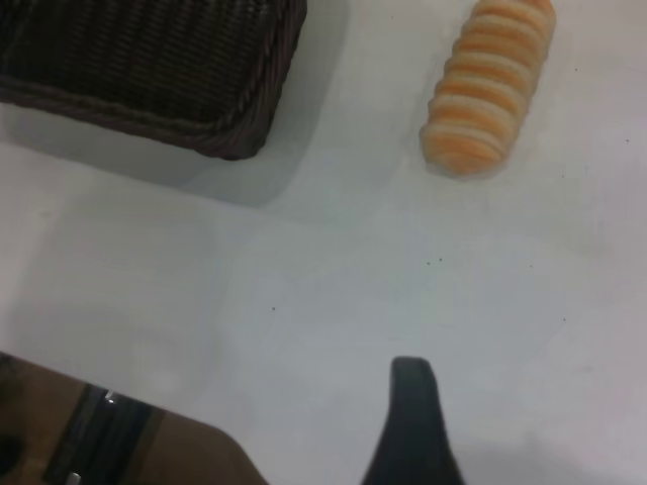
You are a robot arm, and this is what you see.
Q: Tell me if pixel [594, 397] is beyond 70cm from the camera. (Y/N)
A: N
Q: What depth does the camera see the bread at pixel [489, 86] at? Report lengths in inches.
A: Roughly 16.2in
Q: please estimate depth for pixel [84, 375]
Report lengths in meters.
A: Roughly 0.429m
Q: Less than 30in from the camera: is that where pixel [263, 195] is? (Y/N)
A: Y
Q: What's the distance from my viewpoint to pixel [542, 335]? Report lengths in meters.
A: Roughly 0.399m
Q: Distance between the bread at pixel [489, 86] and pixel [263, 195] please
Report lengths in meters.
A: Roughly 0.174m
